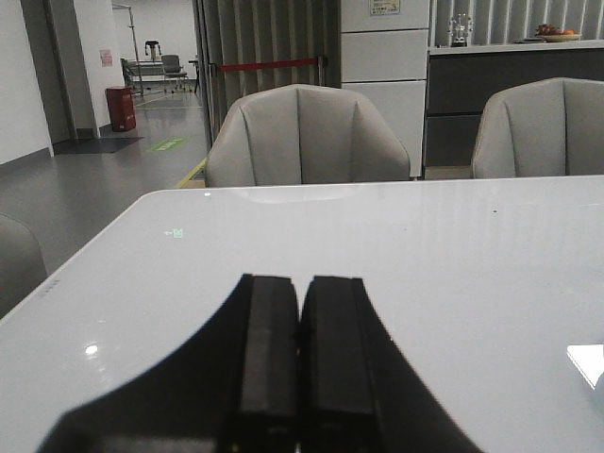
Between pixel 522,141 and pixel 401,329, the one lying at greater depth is pixel 522,141.
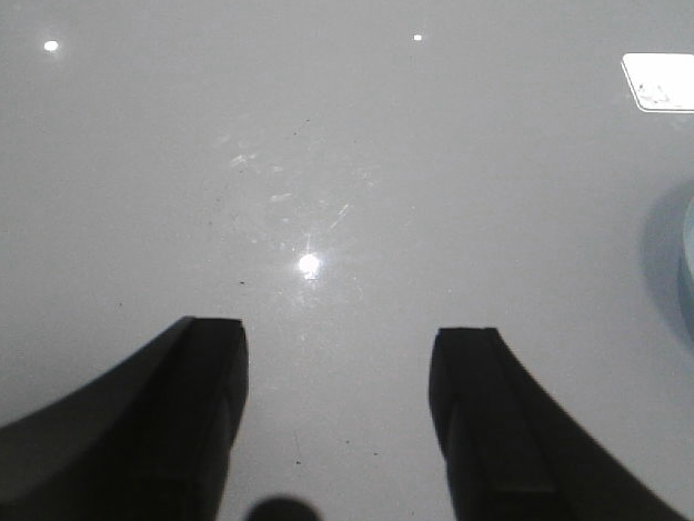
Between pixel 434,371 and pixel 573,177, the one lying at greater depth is pixel 573,177.
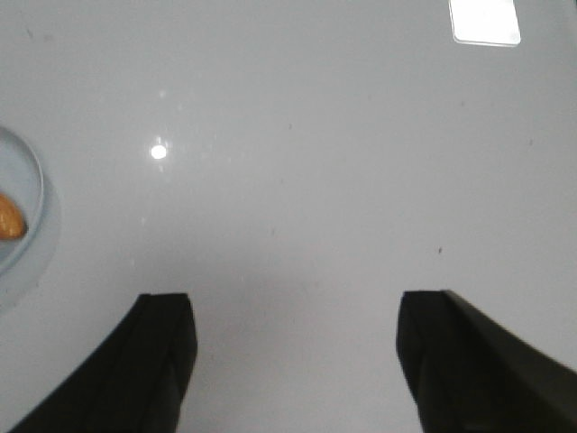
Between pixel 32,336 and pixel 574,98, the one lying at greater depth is pixel 574,98.
